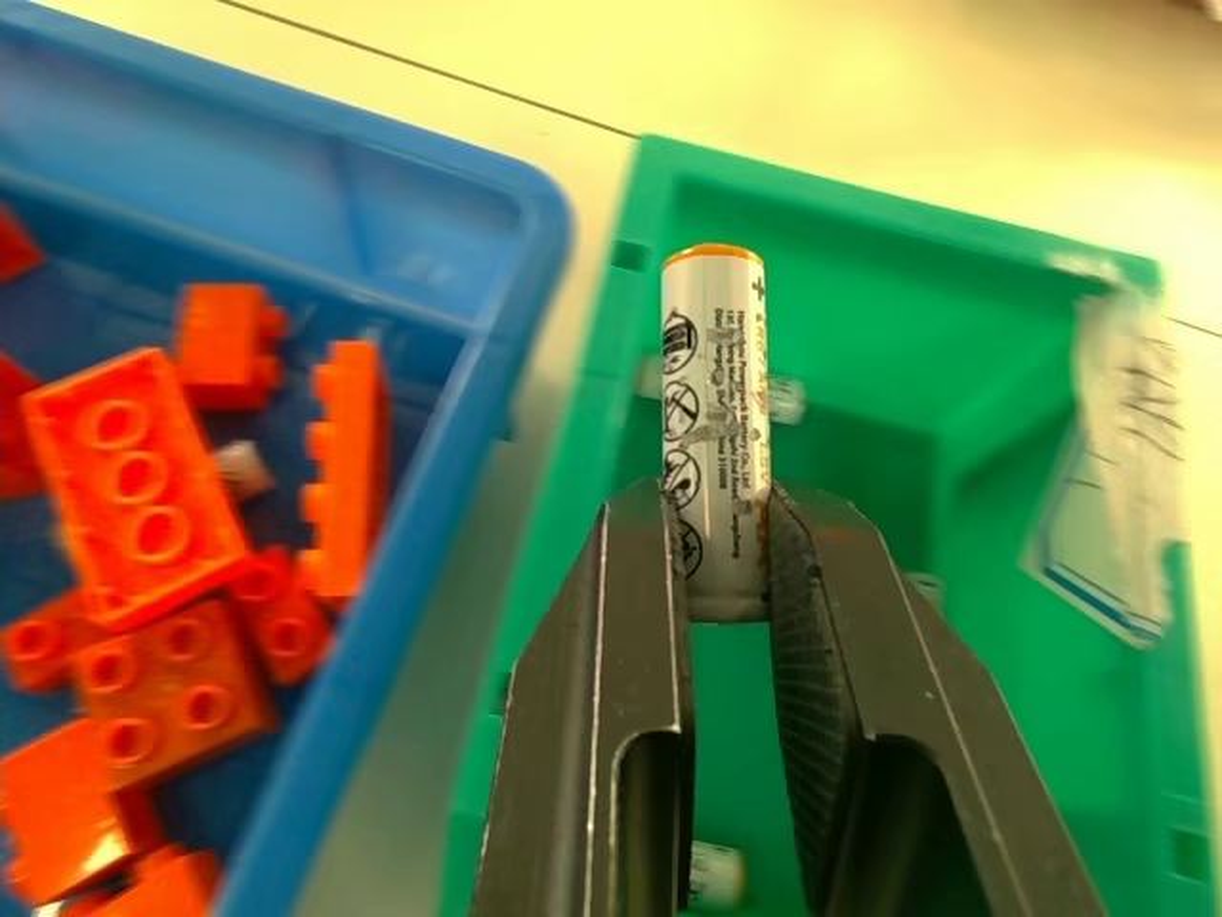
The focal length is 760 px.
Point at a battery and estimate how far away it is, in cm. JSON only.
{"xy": [715, 306], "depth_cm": 9.8}
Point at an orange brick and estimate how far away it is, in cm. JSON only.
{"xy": [172, 692], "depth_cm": 16.1}
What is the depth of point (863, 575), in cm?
6.8
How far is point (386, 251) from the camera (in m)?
0.20
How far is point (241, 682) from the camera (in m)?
0.16
